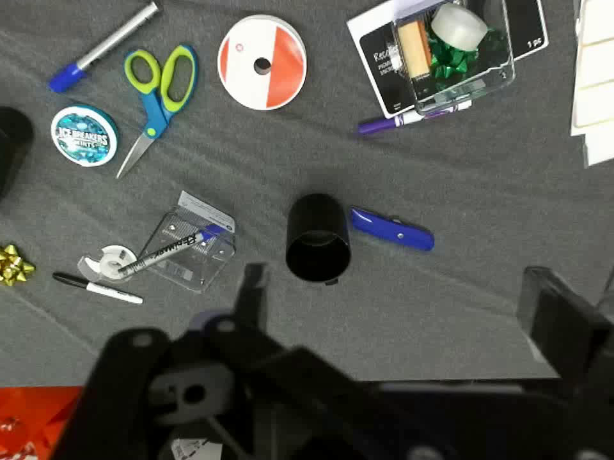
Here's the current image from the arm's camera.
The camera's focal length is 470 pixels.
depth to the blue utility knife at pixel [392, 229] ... 666 millimeters
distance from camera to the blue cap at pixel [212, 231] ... 649 millimeters
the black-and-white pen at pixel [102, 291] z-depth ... 736 millimeters
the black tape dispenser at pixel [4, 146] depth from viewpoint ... 550 millimeters
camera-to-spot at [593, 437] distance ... 73 millimeters
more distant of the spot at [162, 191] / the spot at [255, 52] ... The spot at [162, 191]
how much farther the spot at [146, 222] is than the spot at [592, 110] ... 95 millimeters
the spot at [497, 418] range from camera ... 88 millimeters
